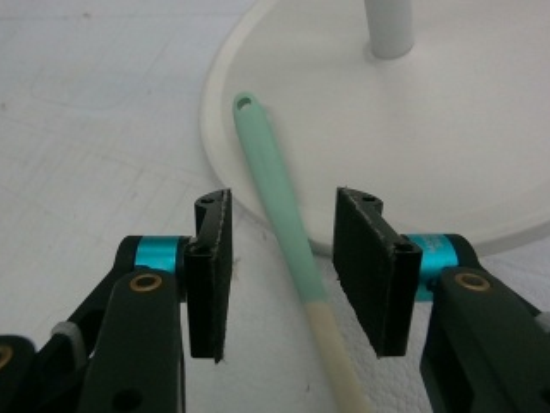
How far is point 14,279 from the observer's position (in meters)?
0.208

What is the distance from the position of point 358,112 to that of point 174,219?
0.102 metres

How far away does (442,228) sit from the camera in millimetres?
133

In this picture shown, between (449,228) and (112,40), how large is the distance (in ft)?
0.998

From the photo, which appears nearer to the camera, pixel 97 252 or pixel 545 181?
pixel 545 181

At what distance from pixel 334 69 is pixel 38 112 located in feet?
0.827

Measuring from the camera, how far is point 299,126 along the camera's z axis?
0.175m

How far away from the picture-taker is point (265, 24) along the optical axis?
0.713 feet

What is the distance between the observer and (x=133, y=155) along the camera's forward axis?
223 millimetres

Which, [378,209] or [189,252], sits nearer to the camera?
[189,252]

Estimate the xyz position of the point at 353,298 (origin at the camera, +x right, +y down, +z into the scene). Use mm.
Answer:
(19, 22, 93)

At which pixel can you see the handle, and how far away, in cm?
(260, 147), 16.9 cm

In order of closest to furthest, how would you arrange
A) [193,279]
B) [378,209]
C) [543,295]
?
[193,279], [378,209], [543,295]

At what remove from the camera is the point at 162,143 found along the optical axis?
0.720 ft

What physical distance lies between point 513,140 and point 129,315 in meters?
0.136

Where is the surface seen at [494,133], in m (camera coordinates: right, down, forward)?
(0.078, -0.026, 0.139)

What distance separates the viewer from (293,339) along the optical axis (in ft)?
0.457

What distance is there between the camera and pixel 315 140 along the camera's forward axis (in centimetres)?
16.8
